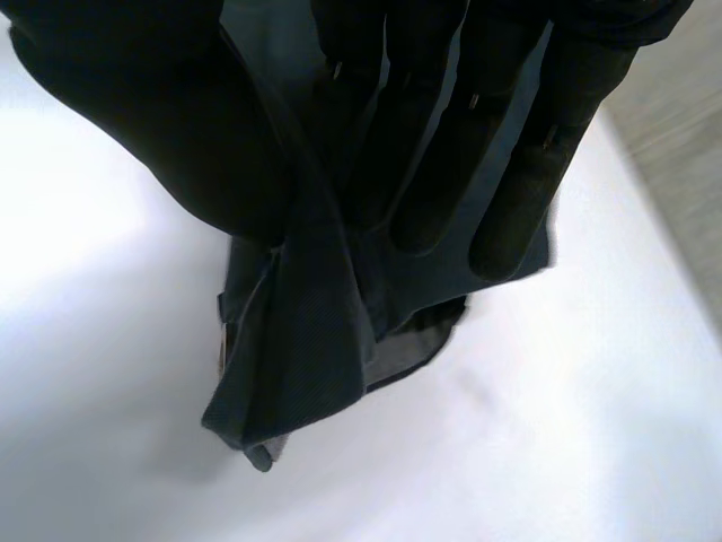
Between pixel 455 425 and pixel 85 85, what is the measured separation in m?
0.27

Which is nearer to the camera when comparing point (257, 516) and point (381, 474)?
point (257, 516)

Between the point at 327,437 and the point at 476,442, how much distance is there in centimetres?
10.7

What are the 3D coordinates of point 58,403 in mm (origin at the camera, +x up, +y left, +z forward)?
(-56, 124, 182)

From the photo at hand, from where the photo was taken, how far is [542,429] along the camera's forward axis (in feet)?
1.05

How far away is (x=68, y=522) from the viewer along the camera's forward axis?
17.0 centimetres

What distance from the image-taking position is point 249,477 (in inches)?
8.15

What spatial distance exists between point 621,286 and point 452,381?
0.977 ft

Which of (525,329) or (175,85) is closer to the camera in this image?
(175,85)

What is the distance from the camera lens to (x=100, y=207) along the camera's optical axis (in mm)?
220

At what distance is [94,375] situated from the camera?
19.2 centimetres

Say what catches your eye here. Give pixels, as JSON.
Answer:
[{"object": "cloth", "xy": [306, 340]}]

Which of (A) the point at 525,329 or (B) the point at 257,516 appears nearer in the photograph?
(B) the point at 257,516

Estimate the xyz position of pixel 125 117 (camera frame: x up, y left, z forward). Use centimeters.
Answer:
(2.4, 3.6, 6.9)

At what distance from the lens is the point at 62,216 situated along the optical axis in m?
0.21

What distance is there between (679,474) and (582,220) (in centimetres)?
25.9

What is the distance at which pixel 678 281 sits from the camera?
0.59 metres

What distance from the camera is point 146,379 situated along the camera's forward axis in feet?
0.66
